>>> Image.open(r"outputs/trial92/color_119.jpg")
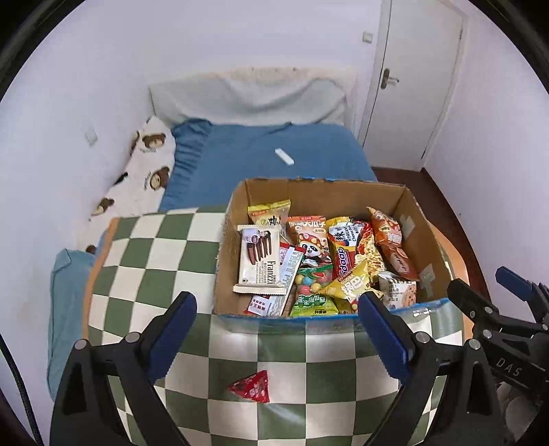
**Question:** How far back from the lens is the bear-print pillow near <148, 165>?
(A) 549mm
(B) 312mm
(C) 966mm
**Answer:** C

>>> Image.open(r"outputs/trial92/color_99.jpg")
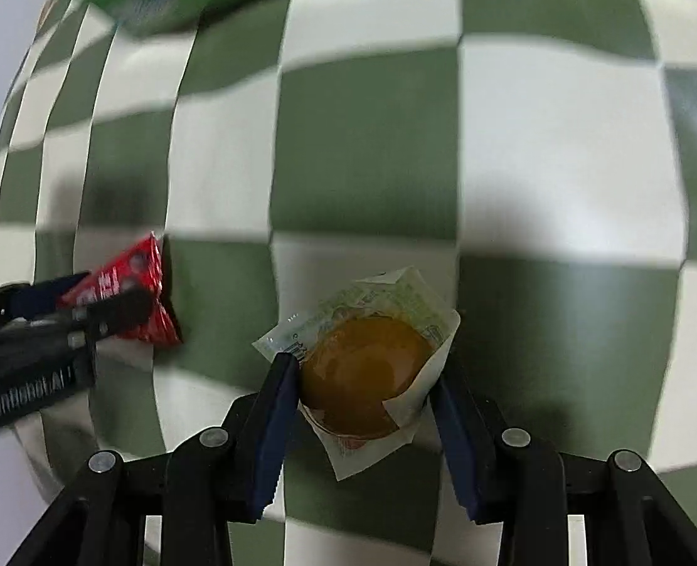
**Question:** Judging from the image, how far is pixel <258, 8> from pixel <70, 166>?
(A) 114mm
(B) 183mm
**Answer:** B

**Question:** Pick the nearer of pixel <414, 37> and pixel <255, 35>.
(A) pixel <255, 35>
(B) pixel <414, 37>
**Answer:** B

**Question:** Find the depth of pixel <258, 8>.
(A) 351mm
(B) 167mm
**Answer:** B

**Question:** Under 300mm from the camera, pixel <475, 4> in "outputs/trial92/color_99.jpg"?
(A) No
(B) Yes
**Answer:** B

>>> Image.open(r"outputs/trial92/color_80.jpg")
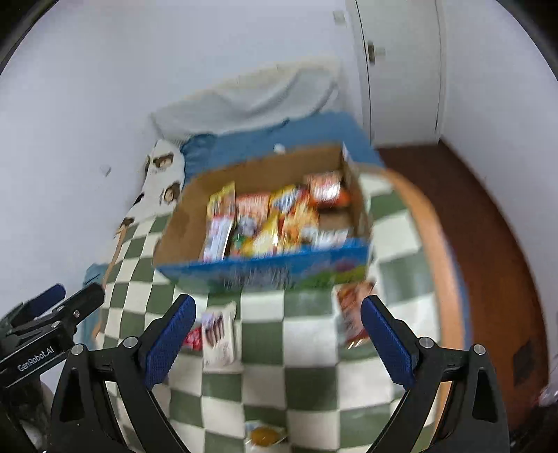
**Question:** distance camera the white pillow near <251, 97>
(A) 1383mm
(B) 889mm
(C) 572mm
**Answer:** A

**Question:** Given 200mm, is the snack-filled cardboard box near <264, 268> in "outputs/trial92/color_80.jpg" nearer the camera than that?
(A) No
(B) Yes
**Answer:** A

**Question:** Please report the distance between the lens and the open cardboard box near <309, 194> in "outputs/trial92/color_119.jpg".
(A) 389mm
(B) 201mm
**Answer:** A

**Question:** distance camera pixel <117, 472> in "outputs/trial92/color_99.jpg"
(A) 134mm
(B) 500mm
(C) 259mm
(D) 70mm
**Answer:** D

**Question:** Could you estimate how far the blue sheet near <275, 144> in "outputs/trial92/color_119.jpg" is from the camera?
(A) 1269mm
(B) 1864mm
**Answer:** A

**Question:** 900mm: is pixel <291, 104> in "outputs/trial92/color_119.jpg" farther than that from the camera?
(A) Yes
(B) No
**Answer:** A

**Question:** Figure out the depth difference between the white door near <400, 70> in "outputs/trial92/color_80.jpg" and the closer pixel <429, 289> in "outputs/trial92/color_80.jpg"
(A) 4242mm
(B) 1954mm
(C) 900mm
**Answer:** C

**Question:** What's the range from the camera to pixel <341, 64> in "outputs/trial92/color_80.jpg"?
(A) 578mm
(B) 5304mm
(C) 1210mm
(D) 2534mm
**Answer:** C

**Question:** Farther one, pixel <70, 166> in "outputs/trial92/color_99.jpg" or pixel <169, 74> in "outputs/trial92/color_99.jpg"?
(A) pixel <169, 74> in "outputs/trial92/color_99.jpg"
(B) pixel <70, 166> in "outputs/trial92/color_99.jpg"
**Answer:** B

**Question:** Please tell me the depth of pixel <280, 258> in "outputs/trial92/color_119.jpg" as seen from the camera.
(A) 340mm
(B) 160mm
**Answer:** A

